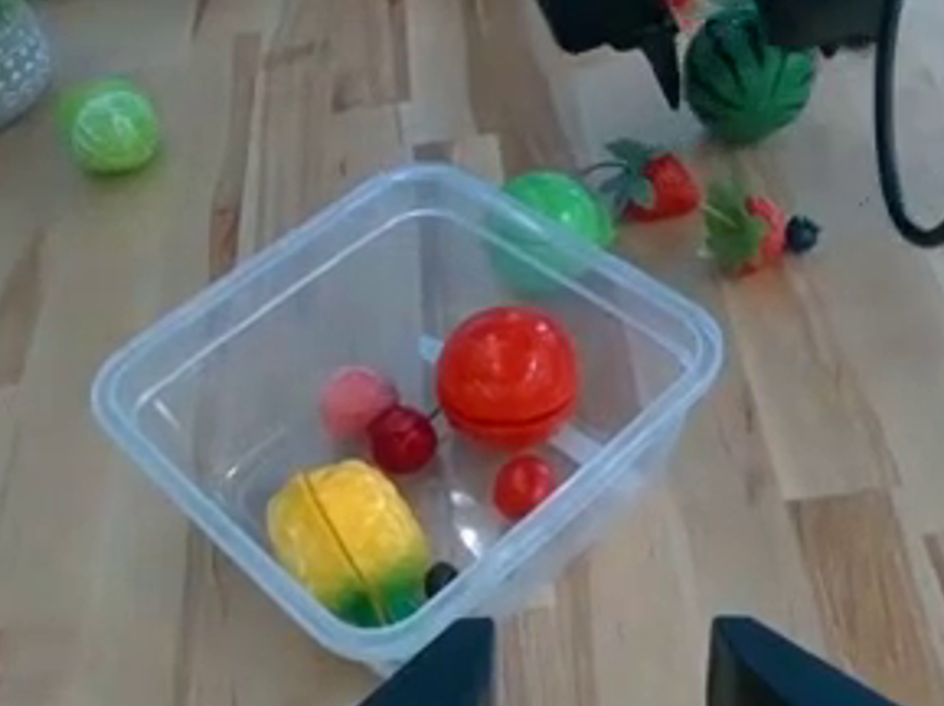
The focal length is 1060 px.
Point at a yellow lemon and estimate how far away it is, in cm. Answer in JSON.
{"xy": [341, 521], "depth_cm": 35.8}
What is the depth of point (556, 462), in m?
0.407
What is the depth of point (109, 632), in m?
0.382
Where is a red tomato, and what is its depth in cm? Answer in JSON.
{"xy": [511, 370], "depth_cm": 39.1}
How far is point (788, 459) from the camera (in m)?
0.395
